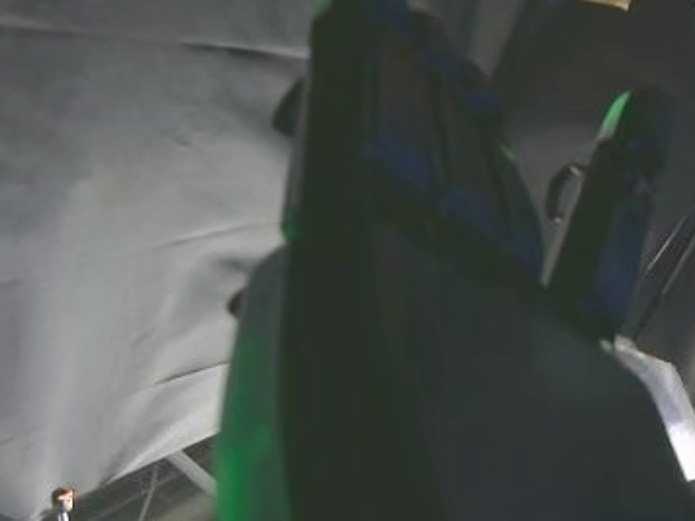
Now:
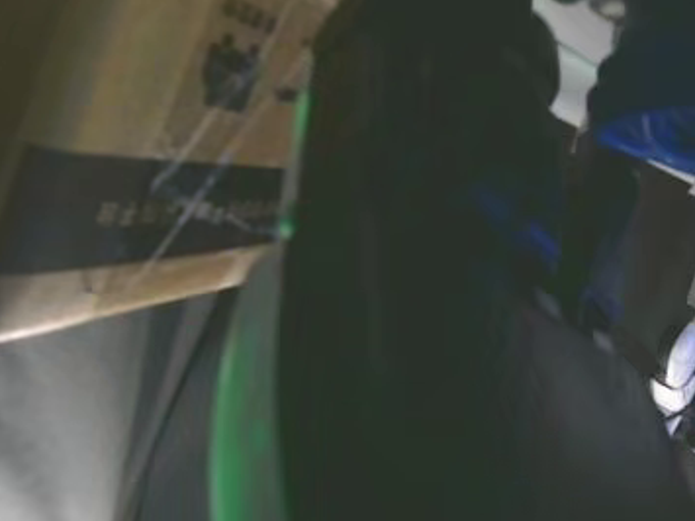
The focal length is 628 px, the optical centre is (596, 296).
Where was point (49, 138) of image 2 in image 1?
out of view
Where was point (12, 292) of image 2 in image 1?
out of view
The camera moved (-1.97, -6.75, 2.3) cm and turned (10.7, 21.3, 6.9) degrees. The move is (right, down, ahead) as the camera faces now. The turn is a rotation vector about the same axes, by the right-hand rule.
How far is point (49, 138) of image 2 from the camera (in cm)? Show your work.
Match in image 1: out of view, so can't triangulate
Depth by eye ≈ 11.9 cm
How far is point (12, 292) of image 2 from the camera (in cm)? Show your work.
Match in image 1: out of view, so can't triangulate
Depth by eye ≈ 12.8 cm
